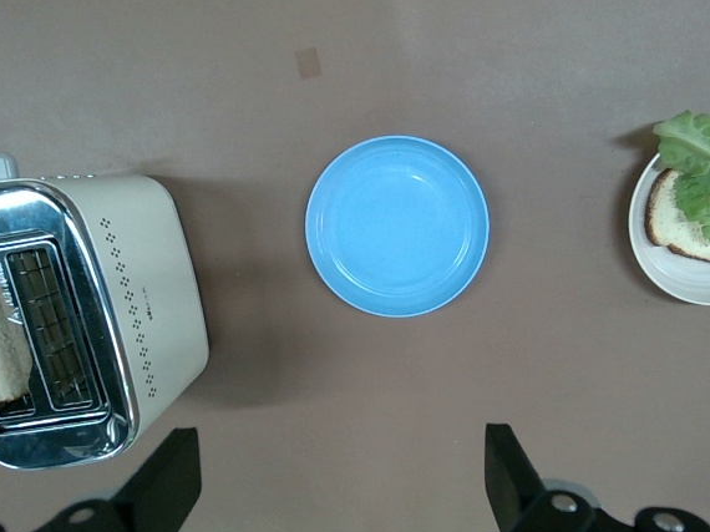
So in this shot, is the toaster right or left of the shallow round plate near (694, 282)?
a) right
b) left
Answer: b
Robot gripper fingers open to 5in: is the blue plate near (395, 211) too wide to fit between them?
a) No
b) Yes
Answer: b
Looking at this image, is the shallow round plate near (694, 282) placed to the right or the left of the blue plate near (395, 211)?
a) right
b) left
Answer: a
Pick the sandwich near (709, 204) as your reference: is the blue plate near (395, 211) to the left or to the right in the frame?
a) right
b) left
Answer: b
